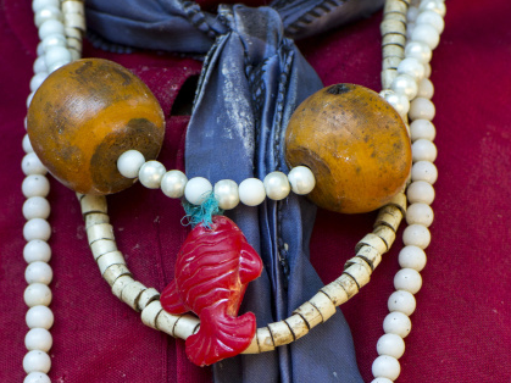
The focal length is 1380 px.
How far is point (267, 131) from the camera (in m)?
0.529
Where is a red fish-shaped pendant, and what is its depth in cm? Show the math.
Pixel: (215, 289)
Edge pixels: (212, 362), (216, 215)
Size in the image = √((216 - 212)² + (362 - 215)²) = 147 px
True size ≈ 5.1 cm
Depth = focal length × true size / size in the image = 1380 × 5.1 / 147 = 47.9 cm
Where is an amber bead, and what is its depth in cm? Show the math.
Pixel: (93, 123)
Edge pixels: (39, 157), (148, 88)
Size in the image = √((148 - 39)² + (157 - 88)²) = 129 px
True size ≈ 4.7 cm
Depth = focal length × true size / size in the image = 1380 × 4.7 / 129 = 50.3 cm
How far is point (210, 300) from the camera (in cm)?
48.1
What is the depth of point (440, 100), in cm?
56.4
